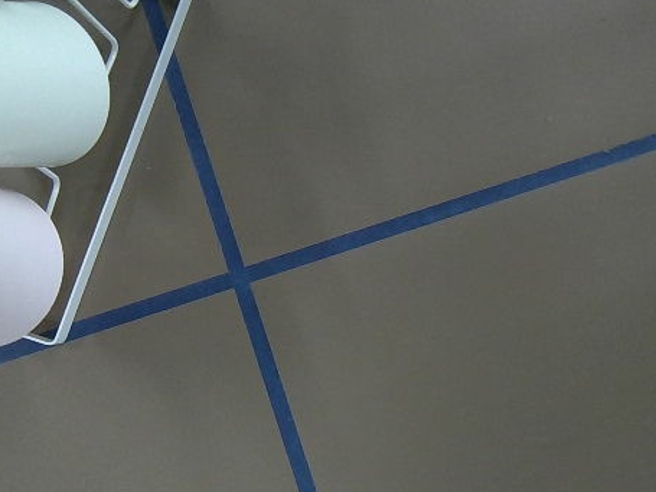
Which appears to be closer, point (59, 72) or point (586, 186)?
point (59, 72)

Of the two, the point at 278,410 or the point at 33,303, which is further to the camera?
the point at 278,410

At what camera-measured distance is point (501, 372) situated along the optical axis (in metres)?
0.394

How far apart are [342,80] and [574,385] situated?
0.756 ft

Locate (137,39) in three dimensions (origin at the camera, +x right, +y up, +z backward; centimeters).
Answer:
(-11.5, 12.4, -41.5)

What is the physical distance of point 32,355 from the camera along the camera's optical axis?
396 mm

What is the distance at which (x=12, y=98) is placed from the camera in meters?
0.273

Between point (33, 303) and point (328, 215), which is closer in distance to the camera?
point (33, 303)

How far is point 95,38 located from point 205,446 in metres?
0.253

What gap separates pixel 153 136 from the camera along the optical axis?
41.0cm

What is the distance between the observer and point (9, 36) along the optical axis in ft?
0.909

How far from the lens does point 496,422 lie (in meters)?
0.392

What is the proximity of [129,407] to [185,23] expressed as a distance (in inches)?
9.16

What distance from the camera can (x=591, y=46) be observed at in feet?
1.357

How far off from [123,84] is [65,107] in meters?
0.119

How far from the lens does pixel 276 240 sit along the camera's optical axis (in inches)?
15.87

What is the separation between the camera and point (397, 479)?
38.9 cm

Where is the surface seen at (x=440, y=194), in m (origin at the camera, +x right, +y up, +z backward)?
(0.068, 0.031, -0.405)

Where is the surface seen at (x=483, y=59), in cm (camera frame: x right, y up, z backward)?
(9.4, 11.3, -41.3)

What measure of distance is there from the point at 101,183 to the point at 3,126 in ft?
0.443

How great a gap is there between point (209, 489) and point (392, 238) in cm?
18.4
